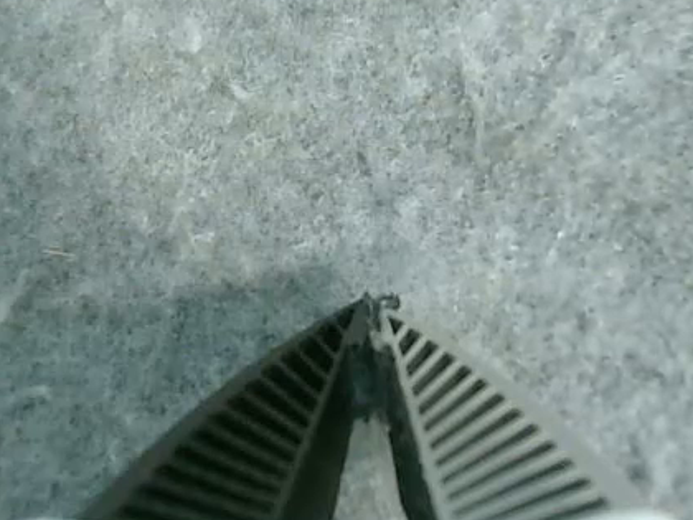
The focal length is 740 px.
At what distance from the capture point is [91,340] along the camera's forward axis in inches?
5.67

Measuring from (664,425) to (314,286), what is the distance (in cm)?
6.5

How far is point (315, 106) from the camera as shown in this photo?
0.457ft

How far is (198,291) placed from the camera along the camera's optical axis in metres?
0.141

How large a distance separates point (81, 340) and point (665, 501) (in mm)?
107

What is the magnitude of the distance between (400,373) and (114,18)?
0.093 metres

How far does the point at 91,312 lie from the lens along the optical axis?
0.474ft

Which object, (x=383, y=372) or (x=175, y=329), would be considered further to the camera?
(x=175, y=329)

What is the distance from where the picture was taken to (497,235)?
132mm

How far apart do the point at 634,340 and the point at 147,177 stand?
0.308ft

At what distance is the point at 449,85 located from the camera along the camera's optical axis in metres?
0.135

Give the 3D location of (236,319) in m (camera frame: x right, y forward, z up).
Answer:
(-0.020, 0.139, -0.011)

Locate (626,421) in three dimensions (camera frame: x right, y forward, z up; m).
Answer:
(0.047, 0.126, -0.027)

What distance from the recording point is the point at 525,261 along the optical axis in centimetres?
13.1

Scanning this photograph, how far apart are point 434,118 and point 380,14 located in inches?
0.90

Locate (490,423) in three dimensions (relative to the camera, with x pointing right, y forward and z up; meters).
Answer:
(0.018, 0.095, -0.021)

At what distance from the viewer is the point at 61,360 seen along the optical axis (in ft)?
0.475

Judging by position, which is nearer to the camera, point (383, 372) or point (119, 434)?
point (383, 372)

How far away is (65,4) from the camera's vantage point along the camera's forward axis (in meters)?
0.151
